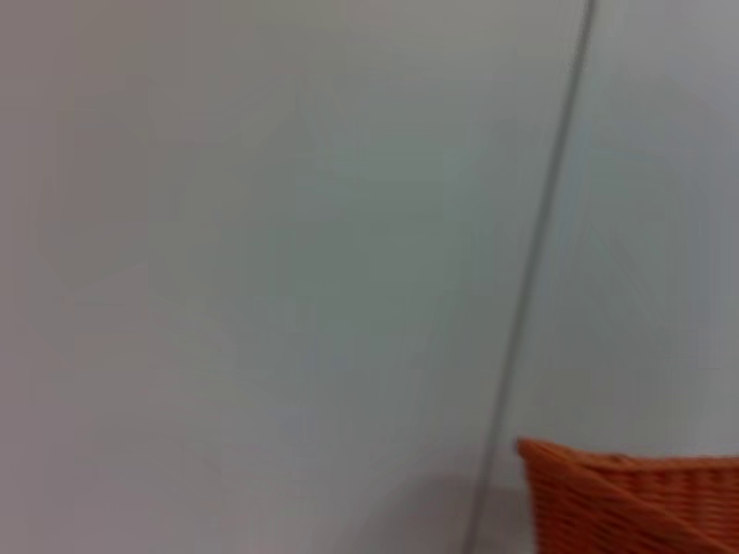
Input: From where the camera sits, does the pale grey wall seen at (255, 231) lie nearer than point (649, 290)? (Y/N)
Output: Y
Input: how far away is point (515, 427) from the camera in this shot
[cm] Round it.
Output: 47 centimetres
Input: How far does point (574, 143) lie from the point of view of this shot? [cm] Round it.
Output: 45 centimetres
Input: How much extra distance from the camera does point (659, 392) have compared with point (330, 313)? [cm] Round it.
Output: 18 centimetres
